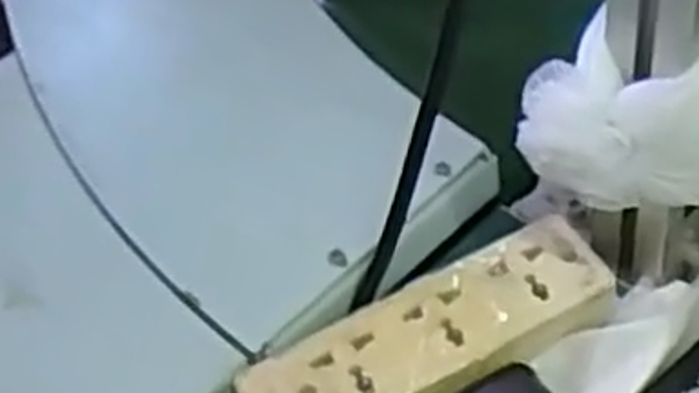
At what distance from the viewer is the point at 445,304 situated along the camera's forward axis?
0.535 metres

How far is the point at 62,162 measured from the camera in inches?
24.20

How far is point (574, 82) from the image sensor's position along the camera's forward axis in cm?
46.9

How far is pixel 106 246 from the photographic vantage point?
580 millimetres

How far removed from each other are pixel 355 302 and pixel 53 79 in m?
0.225

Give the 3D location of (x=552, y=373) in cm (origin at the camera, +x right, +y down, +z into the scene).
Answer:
(9.1, 8.0, 53.1)

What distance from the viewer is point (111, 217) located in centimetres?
59.0

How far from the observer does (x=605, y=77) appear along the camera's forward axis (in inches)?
18.40

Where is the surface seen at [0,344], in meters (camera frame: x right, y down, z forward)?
(-0.150, 0.065, 0.552)

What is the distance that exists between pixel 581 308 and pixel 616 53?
0.410 ft

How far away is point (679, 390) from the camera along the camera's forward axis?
1.641ft

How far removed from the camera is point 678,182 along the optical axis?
47.0 cm

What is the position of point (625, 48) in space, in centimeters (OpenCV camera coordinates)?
(10.8, -5.9, 46.2)

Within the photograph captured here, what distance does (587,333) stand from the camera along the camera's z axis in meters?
0.535
